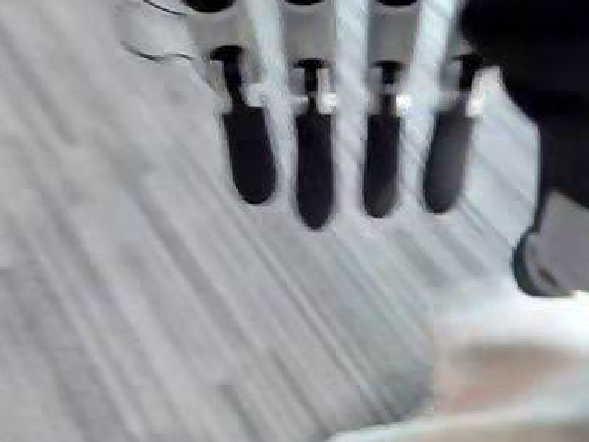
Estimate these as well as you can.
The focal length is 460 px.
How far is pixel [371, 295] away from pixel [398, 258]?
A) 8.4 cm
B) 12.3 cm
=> A
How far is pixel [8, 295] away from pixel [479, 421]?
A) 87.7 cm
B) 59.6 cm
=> B
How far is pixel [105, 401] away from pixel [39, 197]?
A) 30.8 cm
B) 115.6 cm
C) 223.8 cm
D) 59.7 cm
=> A
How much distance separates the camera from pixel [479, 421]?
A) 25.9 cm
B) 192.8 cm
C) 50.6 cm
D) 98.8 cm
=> A
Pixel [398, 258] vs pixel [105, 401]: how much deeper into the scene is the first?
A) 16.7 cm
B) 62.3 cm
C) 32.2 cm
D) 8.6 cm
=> A
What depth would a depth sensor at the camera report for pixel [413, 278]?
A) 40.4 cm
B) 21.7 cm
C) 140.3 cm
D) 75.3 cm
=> D
